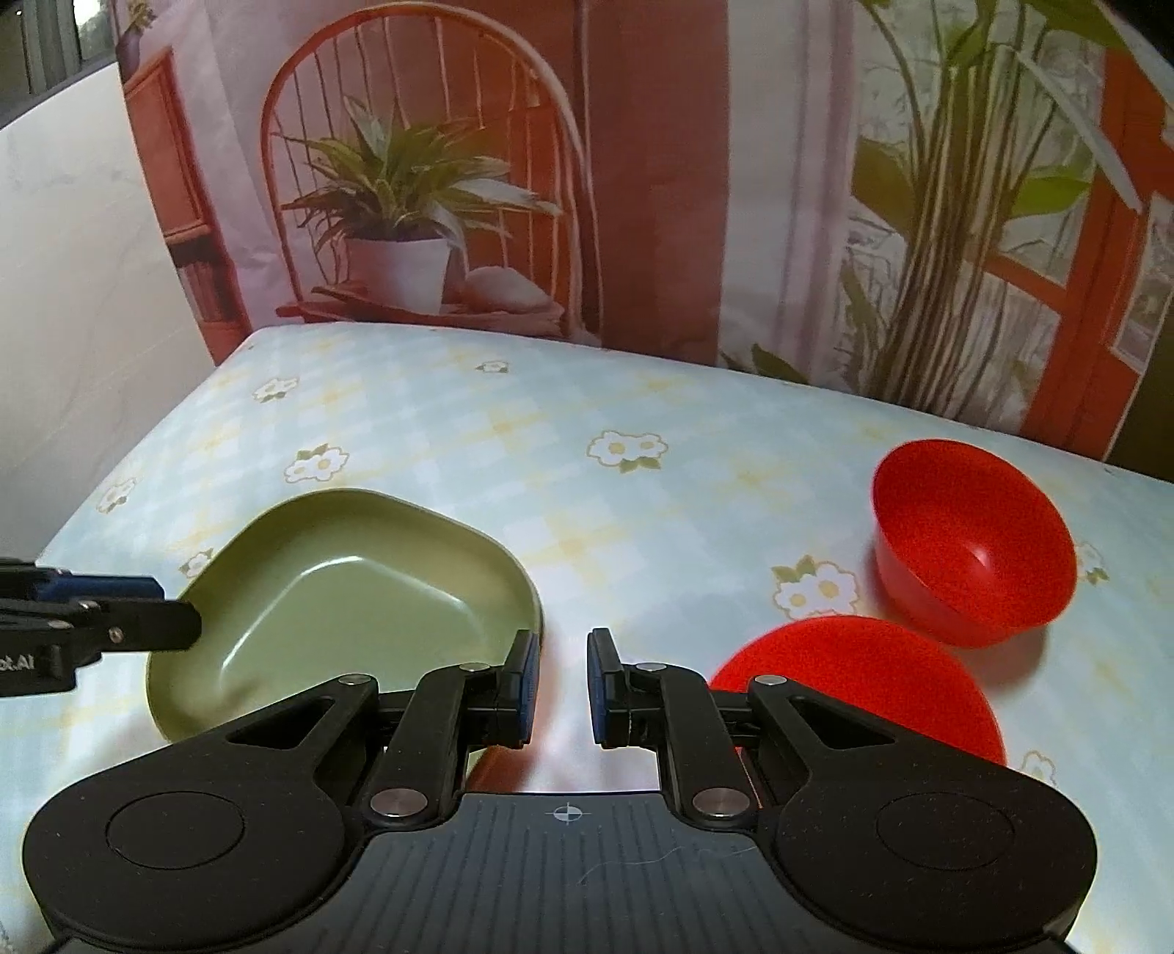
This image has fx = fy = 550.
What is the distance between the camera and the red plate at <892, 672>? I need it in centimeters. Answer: 16.7 centimeters.
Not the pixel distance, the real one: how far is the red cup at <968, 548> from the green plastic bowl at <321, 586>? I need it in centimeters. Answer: 31.1 centimeters.
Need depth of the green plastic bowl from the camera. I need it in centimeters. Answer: 19.1 centimeters.
